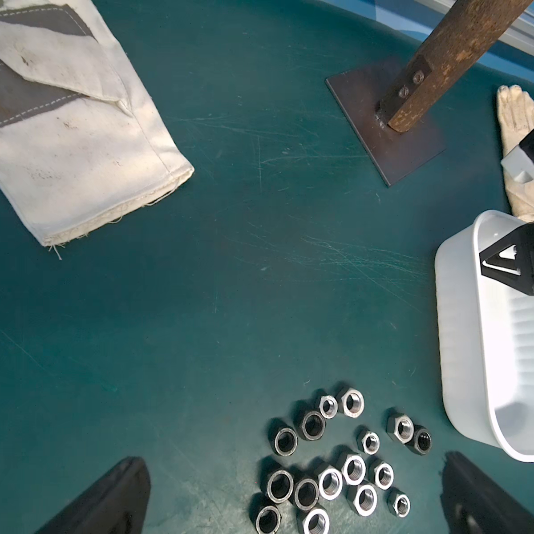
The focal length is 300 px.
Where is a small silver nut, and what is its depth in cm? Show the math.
Location: (351, 464)
Edges: (345, 452), (359, 483)
Size in pixels = sqrt((359 - 345)^2 + (483 - 452)^2) = 34 px
Actual size ≈ 2.8 cm
Depth = focal length * actual size / size in pixels = 300 * 2.8 / 34 = 24.7 cm
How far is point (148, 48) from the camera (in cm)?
26.6
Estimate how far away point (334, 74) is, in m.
0.353
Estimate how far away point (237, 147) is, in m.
0.283
